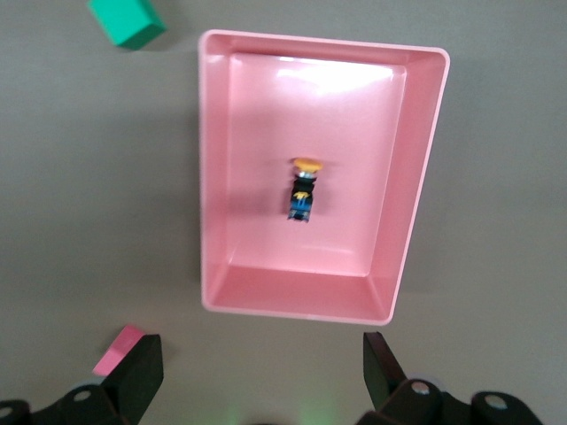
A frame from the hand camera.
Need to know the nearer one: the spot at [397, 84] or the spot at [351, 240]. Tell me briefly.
The spot at [397, 84] is the nearer one.
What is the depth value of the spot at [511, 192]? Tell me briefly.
About 46.6 centimeters from the camera.
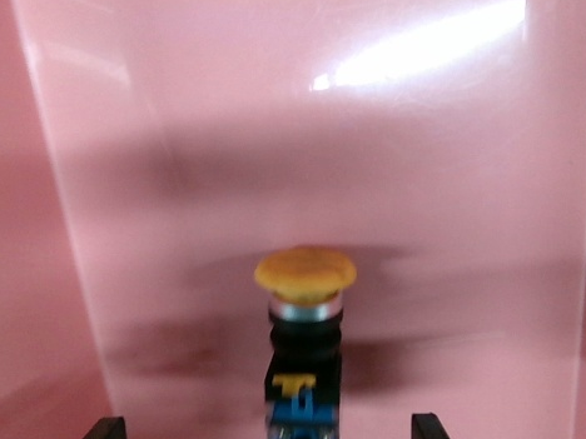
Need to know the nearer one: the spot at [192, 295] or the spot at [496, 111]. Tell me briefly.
The spot at [496, 111] is the nearer one.
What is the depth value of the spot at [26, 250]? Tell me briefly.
About 20.0 centimeters from the camera.
